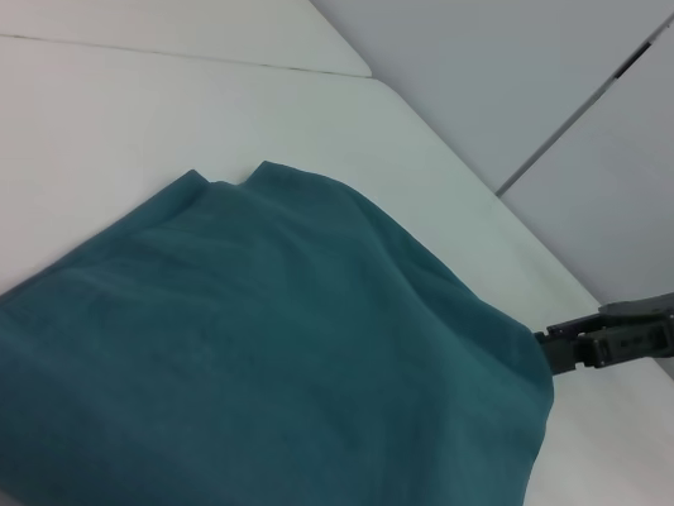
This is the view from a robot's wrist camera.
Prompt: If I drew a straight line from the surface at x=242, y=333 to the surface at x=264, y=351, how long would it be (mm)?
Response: 14 mm

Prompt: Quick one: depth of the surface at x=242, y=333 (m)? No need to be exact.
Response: 0.36 m

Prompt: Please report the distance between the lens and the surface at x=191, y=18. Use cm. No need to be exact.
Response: 60 cm

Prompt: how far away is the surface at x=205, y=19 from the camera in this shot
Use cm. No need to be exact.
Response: 62 cm

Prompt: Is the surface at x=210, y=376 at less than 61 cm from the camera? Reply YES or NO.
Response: YES

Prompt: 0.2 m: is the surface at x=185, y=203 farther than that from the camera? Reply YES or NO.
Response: YES

